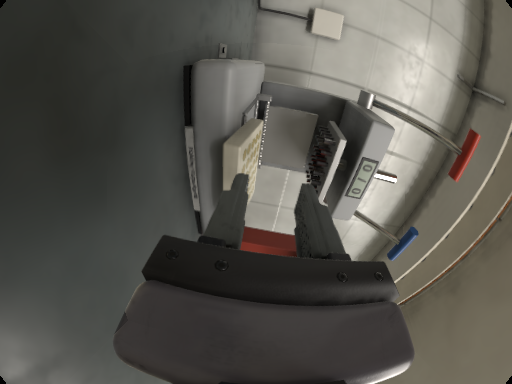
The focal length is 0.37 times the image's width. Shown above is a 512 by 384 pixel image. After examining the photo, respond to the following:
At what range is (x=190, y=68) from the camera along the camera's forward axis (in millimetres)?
136

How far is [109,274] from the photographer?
91 mm

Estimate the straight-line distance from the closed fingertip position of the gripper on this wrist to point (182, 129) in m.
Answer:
0.11

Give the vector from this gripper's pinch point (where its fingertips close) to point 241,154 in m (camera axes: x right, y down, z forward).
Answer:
(-0.026, -0.033, 0.004)

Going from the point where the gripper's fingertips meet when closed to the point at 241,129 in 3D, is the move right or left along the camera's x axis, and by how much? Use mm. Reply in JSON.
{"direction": "left", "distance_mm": 28}

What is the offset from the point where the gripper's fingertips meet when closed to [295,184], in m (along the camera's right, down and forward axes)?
(0.114, -0.025, 0.450)

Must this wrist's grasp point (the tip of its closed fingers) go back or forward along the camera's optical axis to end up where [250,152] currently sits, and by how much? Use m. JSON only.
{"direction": "forward", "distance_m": 0.035}

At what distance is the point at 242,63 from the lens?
15.2cm

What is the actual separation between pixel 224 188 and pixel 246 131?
0.193 feet

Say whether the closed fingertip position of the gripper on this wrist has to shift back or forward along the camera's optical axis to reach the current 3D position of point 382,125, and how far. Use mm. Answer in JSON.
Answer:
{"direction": "forward", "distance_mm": 33}

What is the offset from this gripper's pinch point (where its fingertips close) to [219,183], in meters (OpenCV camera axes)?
(-0.053, -0.011, 0.051)

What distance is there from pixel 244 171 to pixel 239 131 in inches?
1.55

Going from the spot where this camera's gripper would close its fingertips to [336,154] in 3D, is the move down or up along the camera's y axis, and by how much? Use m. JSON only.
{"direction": "up", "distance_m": 0.047}

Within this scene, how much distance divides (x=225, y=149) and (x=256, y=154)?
72 mm

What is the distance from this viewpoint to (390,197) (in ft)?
1.86

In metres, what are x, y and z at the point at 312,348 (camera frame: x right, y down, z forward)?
(0.015, 0.041, 0.036)

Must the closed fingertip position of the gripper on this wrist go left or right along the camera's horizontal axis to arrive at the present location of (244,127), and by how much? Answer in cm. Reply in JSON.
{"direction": "left", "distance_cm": 2.5}

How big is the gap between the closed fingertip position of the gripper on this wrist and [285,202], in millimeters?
513

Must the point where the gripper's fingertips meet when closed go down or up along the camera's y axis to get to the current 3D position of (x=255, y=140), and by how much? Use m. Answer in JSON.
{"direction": "up", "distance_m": 0.056}

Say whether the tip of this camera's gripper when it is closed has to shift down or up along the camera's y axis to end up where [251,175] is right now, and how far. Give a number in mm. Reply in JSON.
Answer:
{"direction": "up", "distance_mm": 21}
